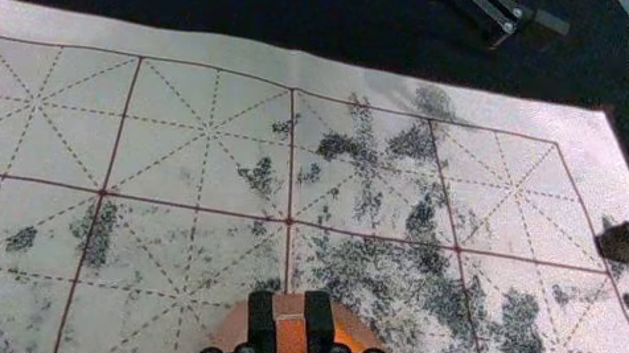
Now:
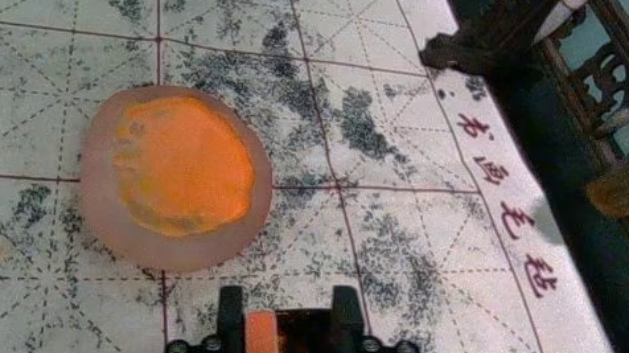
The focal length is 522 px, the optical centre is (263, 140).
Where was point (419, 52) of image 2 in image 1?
[595, 237]
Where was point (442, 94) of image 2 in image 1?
[628, 301]
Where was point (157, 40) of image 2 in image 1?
[288, 222]
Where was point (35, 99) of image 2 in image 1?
[149, 302]
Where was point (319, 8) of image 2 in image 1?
[471, 175]
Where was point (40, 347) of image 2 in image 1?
out of view
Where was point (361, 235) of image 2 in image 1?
out of view
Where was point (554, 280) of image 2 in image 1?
out of view
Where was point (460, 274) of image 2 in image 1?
out of view
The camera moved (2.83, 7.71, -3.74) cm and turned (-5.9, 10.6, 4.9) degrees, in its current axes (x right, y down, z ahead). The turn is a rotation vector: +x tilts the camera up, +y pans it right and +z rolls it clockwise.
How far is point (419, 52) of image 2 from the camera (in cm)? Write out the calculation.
In image 1: (595, 237)
Lens distortion: small
With the camera's turn undone = (595, 237) rotated by (5.9, -10.6, -4.9) degrees = (474, 154)
Parallax in y = 154 - 52 = 102 px
Pixels from centre = 154 - 140 = 14 px
Depth = (focal length * move down - pixels from centre * move ahead) / parallax = (522 * 7.71 - 14 * (-3.74)) / 102 = (4024.62 - (-52.36)) / 102 = 4076.98 / 102 = 40.0 cm
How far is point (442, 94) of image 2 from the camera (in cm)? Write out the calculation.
In image 1: (628, 301)
Lens distortion: small
With the camera's turn undone = (628, 301) rotated by (5.9, -10.6, -4.9) degrees = (502, 207)
Parallax in y = 207 - 94 = 113 px
Pixels from centre = 207 - 140 = 67 px
Depth = (focal length * move down - pixels from centre * move ahead) / parallax = (522 * 7.71 - 67 * (-3.74)) / 113 = (4024.62 - (-250.58)) / 113 = 4275.2 / 113 = 37.8 cm
